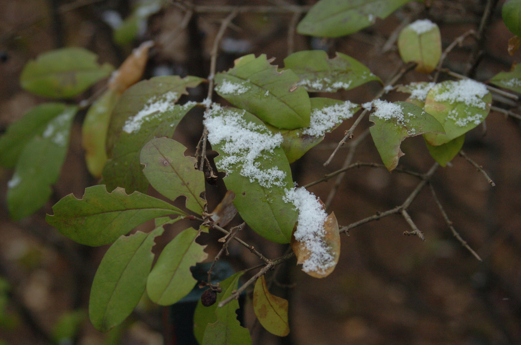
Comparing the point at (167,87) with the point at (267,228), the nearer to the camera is the point at (267,228).
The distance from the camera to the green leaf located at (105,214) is 12cm.
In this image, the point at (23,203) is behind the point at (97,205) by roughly 5cm.
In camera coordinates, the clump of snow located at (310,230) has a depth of 12cm.
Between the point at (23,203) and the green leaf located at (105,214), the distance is 7cm.
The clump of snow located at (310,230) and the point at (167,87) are 7cm apart.
